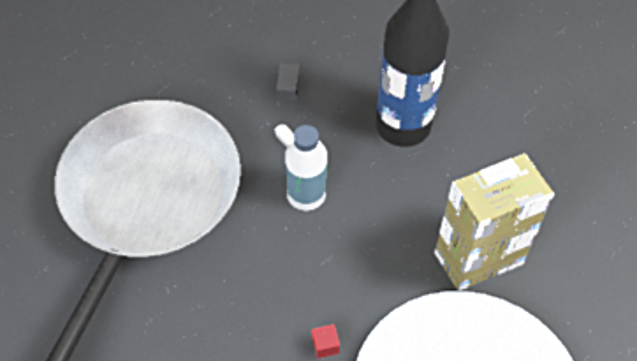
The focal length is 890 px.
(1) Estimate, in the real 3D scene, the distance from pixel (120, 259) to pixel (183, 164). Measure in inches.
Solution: 6.9 inches
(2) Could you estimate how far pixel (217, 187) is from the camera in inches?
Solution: 46.2 inches
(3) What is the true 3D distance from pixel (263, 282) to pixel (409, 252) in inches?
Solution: 7.4 inches
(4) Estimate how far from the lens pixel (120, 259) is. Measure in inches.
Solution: 42.4 inches
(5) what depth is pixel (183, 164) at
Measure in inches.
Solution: 46.9 inches
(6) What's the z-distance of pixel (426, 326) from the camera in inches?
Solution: 41.8 inches
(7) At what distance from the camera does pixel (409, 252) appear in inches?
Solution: 44.4 inches
